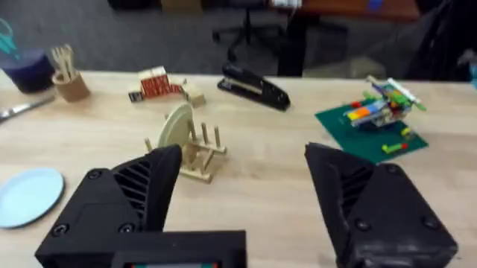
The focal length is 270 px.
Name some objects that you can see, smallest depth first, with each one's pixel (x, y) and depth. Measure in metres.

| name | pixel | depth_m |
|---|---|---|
| cream plate | [175, 129] | 0.451 |
| light blue plate | [28, 195] | 0.475 |
| colorful toy brick model | [396, 102] | 0.487 |
| silver knife | [5, 115] | 0.613 |
| wooden toy block | [192, 94] | 0.614 |
| wooden cup | [74, 90] | 0.633 |
| black stapler | [238, 81] | 0.633 |
| wooden toy block | [135, 97] | 0.636 |
| dark blue container | [33, 73] | 0.650 |
| black office chair | [269, 36] | 2.609 |

